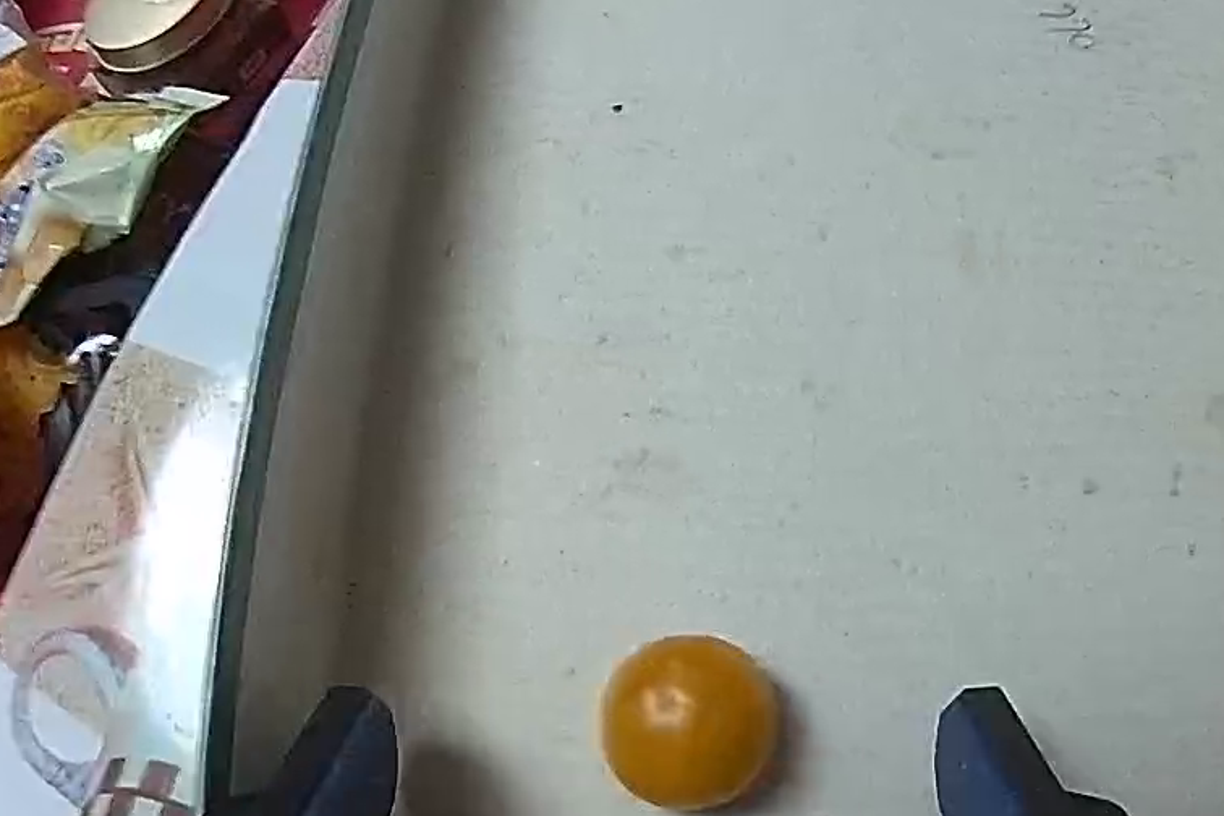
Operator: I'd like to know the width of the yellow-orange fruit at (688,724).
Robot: The real width of the yellow-orange fruit at (688,724) is roughly 23 mm.
